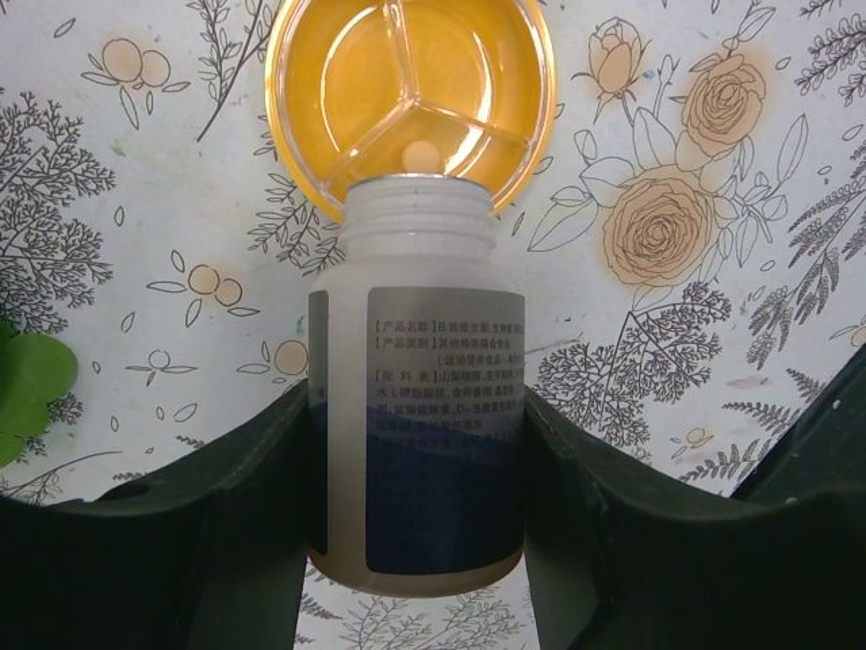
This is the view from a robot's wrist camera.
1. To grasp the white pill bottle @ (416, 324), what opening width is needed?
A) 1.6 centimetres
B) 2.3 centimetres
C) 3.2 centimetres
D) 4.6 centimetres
D) 4.6 centimetres
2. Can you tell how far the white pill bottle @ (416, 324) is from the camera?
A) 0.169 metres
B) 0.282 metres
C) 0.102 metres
C) 0.102 metres
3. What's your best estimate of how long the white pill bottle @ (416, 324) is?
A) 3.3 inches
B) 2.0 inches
A) 3.3 inches
